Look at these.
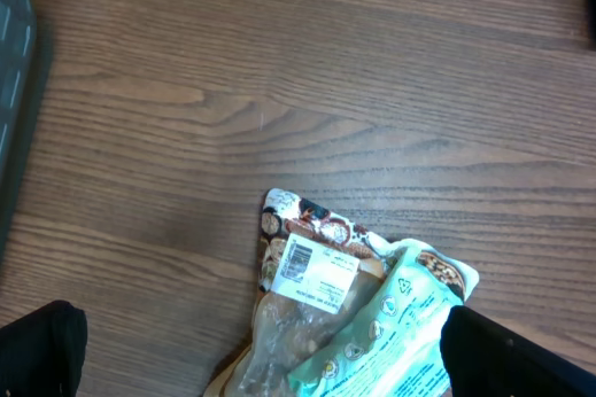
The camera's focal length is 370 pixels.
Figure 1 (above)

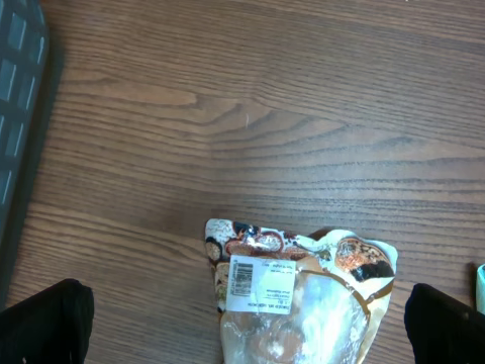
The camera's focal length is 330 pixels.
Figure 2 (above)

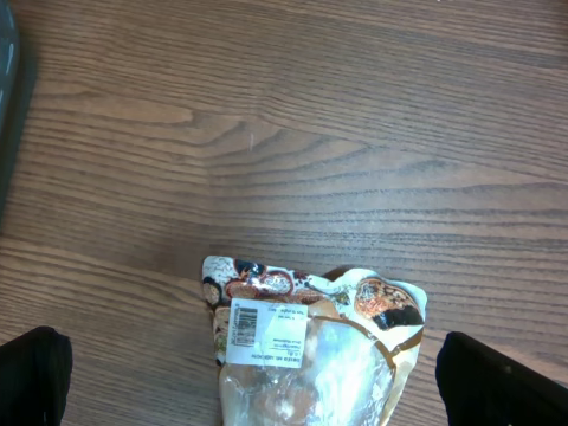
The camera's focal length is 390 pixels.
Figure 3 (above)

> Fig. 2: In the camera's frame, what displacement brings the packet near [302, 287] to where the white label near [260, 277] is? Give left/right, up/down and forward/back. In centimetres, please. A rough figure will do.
3 left, then 1 up, then 1 back
